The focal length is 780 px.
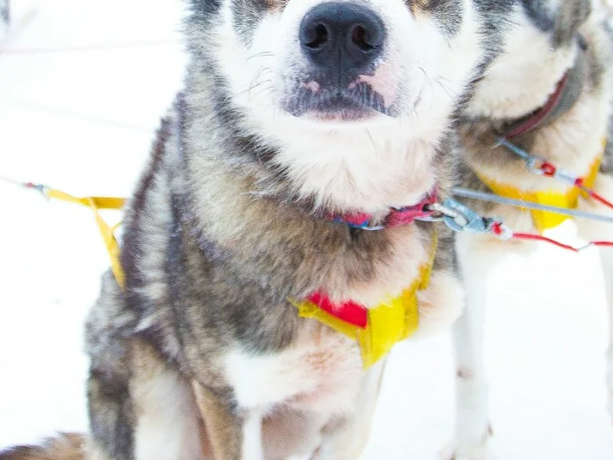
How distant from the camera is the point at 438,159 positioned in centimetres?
139

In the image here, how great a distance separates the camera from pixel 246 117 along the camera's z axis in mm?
1303

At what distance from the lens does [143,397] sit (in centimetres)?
143

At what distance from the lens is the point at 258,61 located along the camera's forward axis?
3.96 ft

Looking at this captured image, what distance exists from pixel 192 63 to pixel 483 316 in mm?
924

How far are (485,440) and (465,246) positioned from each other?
16.3 inches

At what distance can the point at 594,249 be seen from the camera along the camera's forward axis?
2.56 metres

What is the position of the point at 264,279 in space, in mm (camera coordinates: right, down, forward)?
(-71, 76, 1282)

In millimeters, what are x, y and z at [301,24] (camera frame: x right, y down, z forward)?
(-8, -299, 1098)

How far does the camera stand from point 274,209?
1314 mm

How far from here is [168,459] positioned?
146 cm

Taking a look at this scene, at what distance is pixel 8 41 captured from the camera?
4.48 meters

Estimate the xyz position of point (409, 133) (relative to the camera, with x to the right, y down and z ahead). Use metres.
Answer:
(0.17, -0.16, 1.28)

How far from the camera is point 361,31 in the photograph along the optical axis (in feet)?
3.58
